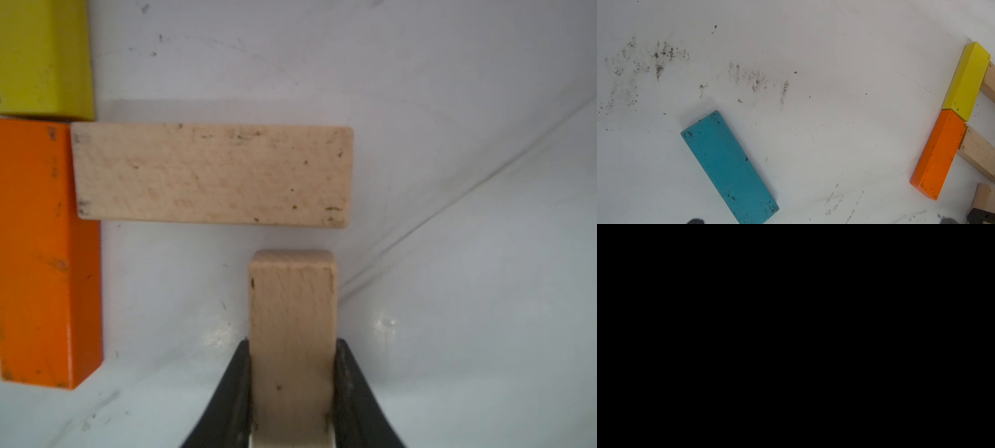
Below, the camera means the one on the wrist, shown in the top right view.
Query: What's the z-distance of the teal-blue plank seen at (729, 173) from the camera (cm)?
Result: 18.4 centimeters.
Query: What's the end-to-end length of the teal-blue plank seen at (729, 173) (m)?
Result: 0.089 meters.
